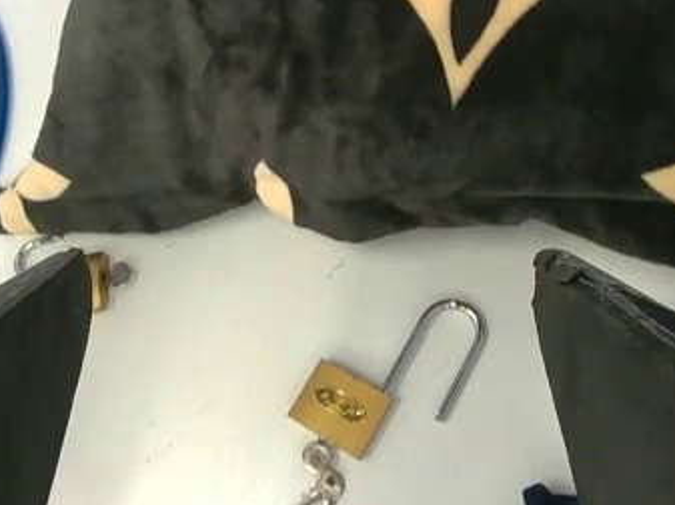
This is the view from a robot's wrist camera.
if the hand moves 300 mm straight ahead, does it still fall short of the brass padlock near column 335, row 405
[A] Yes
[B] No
B

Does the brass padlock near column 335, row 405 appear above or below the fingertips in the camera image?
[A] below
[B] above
A

